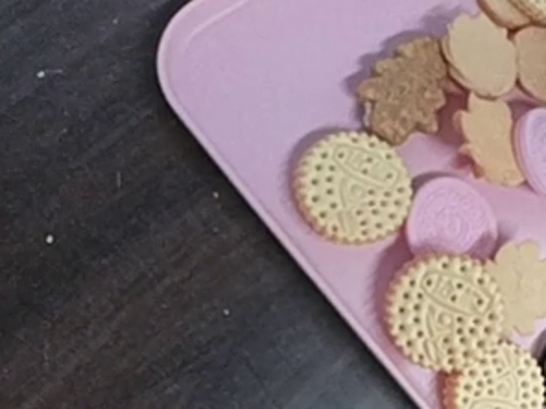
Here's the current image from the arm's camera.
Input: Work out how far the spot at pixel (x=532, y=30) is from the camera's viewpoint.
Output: 11.3 inches from the camera.
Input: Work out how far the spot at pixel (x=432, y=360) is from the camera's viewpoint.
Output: 9.3 inches from the camera.
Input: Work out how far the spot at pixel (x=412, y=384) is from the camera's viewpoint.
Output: 9.7 inches from the camera.
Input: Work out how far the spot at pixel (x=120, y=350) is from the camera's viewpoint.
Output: 9.1 inches from the camera.
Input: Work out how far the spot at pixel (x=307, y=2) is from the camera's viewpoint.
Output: 10.7 inches from the camera.
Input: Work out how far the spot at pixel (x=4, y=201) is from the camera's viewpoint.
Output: 9.2 inches from the camera.
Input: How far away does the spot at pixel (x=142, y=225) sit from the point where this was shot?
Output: The depth is 9.6 inches.
